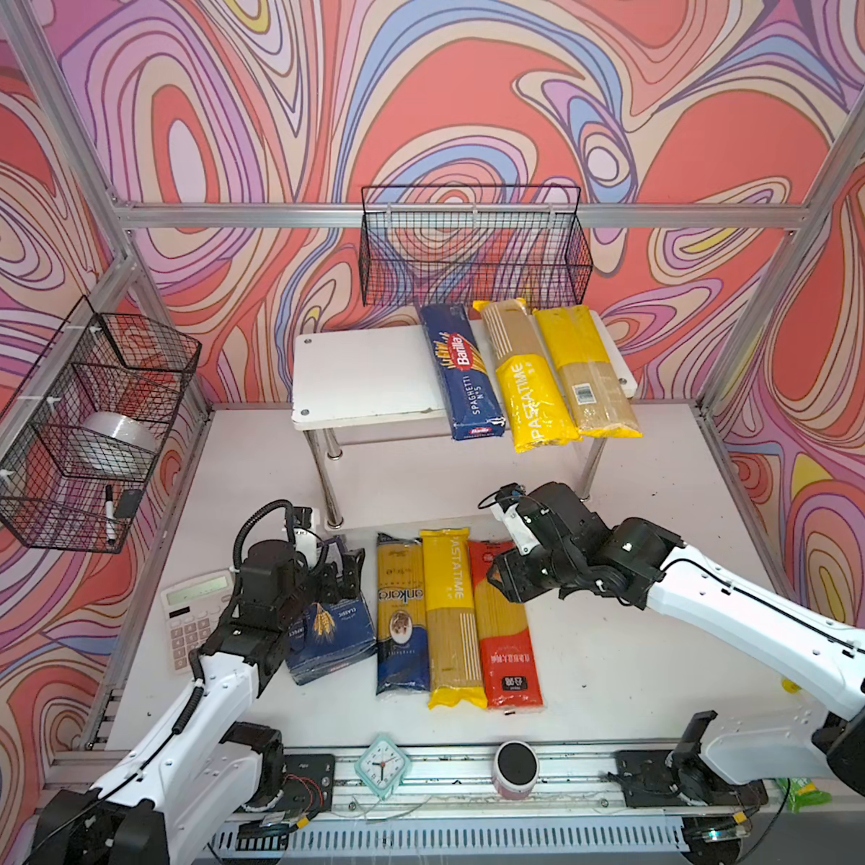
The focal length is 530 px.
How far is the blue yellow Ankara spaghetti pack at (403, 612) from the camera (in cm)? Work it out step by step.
Opposite edges: (403, 536), (403, 688)
True span ≈ 26.5 cm
Span in pixels = 688 - 536 = 152 px
Depth = focal length * true span / span in pixels = 530 * 26.5 / 152 = 92.4 cm
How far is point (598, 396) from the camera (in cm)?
72.7
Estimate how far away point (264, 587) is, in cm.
63.0
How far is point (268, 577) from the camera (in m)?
0.62
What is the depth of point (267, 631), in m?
0.63
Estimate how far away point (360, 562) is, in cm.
82.4
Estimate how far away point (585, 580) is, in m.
0.56
